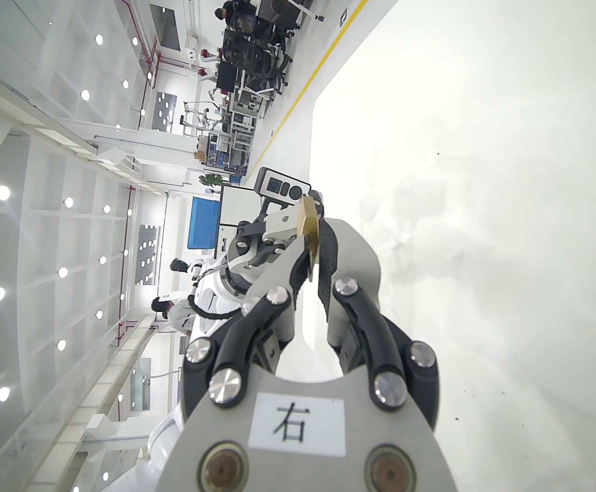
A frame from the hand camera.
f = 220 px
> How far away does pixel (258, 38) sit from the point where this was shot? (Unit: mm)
The depth is 3628 mm.
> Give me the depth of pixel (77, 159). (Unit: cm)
I'd estimate 395.9 cm.
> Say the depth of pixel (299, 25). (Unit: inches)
Depth: 132.2 in.
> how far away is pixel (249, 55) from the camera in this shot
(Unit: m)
Depth: 3.649 m.
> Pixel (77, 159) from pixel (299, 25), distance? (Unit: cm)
Looks like 469.0 cm.
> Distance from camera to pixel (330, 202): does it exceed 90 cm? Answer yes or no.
no
